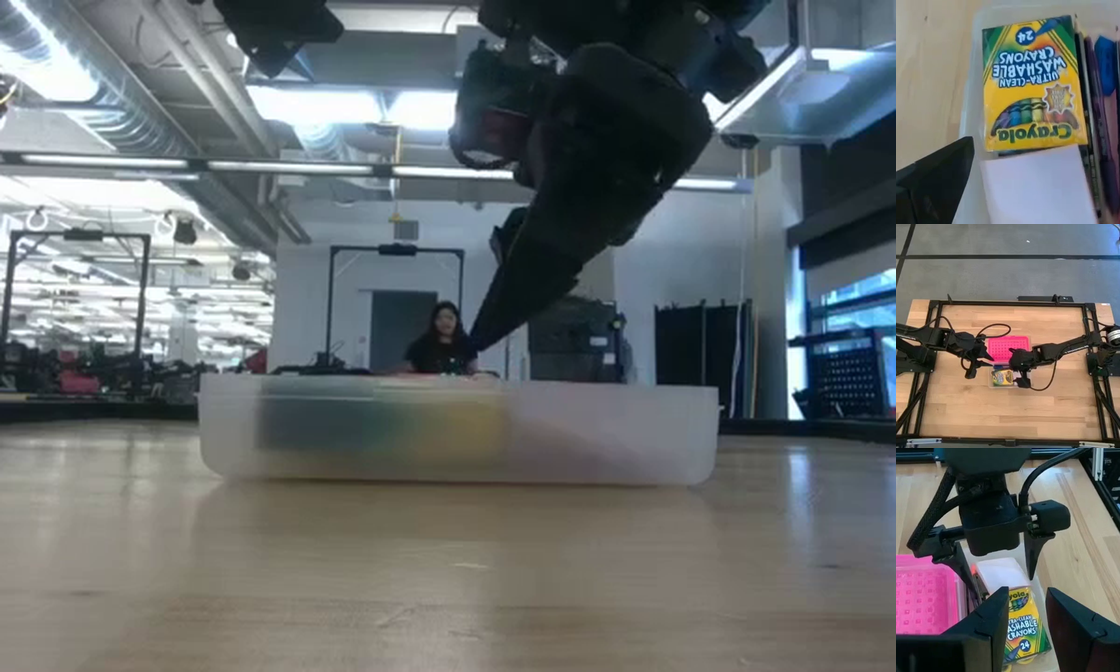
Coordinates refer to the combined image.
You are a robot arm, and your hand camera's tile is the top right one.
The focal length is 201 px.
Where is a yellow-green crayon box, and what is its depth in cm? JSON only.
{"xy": [1032, 87], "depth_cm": 14.2}
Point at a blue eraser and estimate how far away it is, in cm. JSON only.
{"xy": [1105, 48], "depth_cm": 17.5}
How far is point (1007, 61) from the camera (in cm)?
15.0
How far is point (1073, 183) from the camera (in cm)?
12.4
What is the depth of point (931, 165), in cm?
7.0
